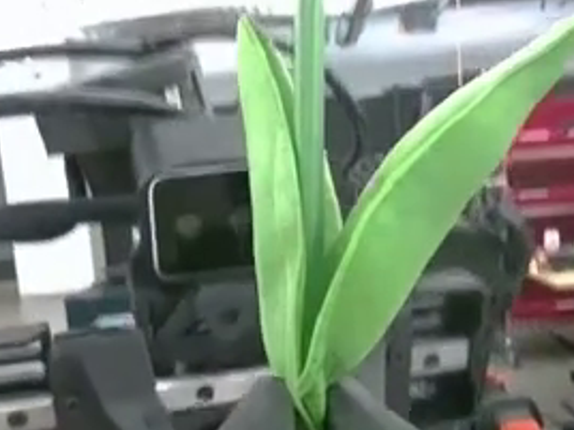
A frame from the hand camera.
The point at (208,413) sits 216 millimeters from the camera.
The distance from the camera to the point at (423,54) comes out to 4741 millimeters.
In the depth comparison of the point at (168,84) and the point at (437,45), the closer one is the point at (168,84).
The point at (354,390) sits 97 millimeters from the camera.
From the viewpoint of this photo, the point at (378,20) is 4794 millimeters away.
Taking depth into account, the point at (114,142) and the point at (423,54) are 4687 millimeters apart.
